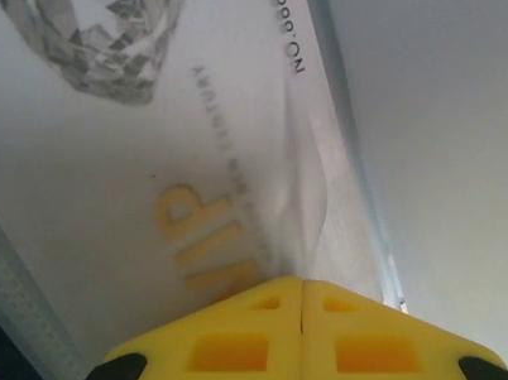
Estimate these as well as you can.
Relative to my fingers, the pale grey credit card at [144, 133] is on my left.
Per the wrist feed, pointing the jaws at the pale grey credit card at [144, 133] needs a move up.
